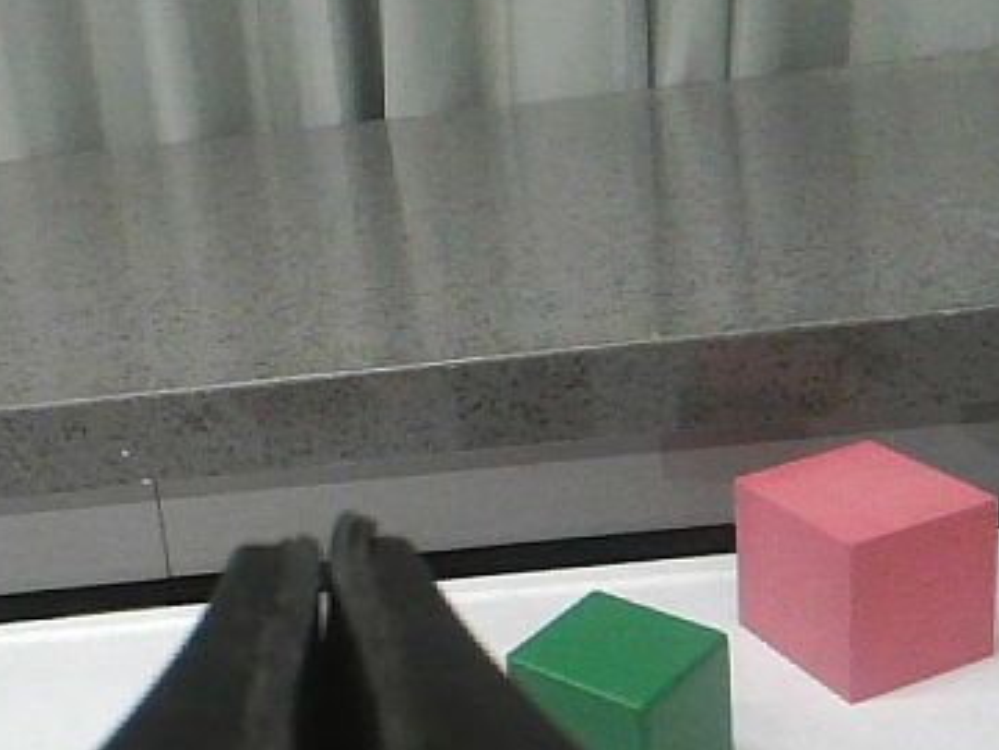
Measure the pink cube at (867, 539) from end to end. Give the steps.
Physical span ≈ 9.3 cm
Opposite edges: (867, 441), (867, 696)
Apparent span = 696 − 441 = 255 px
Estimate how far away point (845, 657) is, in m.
0.457
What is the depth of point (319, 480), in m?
0.566
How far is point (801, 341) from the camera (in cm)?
53.0
